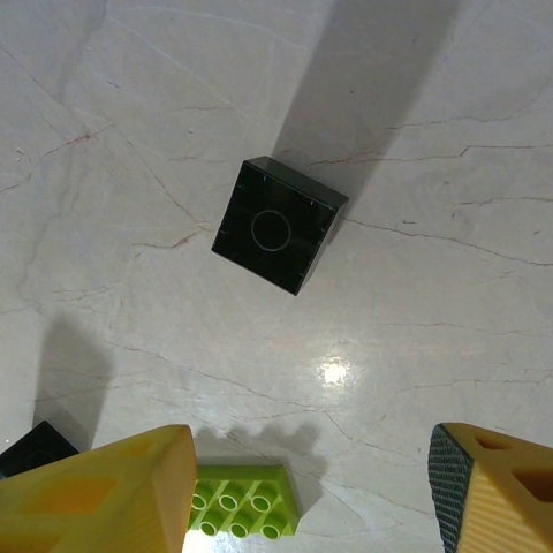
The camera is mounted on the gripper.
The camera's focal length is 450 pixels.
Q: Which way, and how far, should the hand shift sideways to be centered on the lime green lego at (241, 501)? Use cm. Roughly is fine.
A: Best guess: 3 cm to the left.
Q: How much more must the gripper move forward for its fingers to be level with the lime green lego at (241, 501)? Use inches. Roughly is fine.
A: 3 in or so.
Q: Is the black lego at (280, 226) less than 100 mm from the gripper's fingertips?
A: yes
